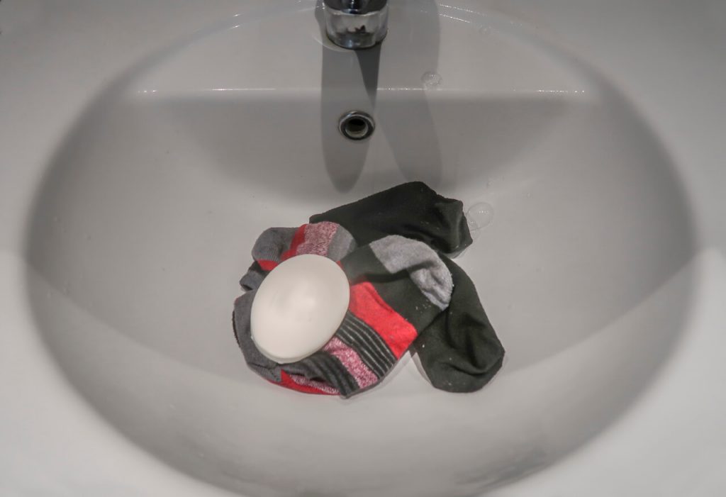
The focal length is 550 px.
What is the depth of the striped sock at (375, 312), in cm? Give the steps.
Endpoints: (234, 302), (450, 302)
Physical size ≈ 21.5 cm
Apparent size = 450 - 234 = 216 px
Distance = focal length × physical size / apparent size = 550 × 21.5 / 216 = 54.7 cm
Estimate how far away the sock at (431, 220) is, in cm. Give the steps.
Endpoints: (346, 204), (484, 387)
Physical size ≈ 23.3 cm
Apparent size = √((484 - 346)² + (387 - 204)²) = 229 px
Distance = focal length × physical size / apparent size = 550 × 23.3 / 229 = 56.0 cm
